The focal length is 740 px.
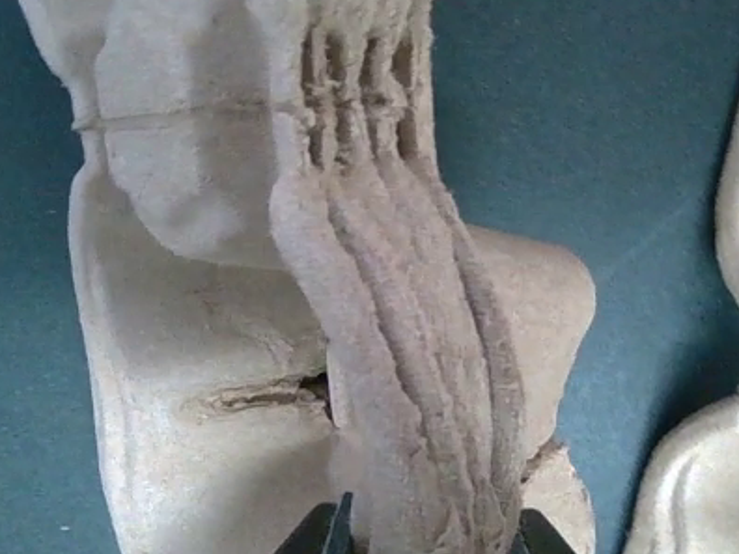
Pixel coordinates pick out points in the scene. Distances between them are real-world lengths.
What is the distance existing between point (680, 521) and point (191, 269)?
130mm

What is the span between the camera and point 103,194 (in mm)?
117

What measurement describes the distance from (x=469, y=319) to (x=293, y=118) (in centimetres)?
2.8

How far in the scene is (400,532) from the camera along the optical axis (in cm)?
7.5

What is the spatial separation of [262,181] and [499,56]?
0.281 feet

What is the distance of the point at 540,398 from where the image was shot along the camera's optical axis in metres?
0.111

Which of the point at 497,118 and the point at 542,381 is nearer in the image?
the point at 542,381

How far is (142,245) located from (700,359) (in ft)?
0.438

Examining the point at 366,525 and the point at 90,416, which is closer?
the point at 366,525

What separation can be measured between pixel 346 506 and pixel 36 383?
0.331ft

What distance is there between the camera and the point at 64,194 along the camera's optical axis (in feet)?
0.507

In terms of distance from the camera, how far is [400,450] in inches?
2.88

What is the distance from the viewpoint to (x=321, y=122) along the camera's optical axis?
0.255 ft

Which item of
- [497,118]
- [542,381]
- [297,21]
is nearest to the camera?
[297,21]

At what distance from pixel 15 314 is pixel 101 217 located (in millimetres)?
55

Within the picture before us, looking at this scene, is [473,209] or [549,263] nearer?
[549,263]

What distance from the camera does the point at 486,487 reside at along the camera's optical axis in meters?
0.079

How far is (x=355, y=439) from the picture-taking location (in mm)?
77

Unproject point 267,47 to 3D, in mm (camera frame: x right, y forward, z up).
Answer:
(-10, 76, 23)

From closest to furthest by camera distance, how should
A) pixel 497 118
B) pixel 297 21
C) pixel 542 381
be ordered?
pixel 297 21, pixel 542 381, pixel 497 118

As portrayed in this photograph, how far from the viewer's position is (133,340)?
11.9 cm

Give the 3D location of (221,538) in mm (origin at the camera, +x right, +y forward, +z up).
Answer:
(-26, 129, -46)

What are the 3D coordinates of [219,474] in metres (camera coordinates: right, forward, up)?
(-0.026, 0.127, -0.034)
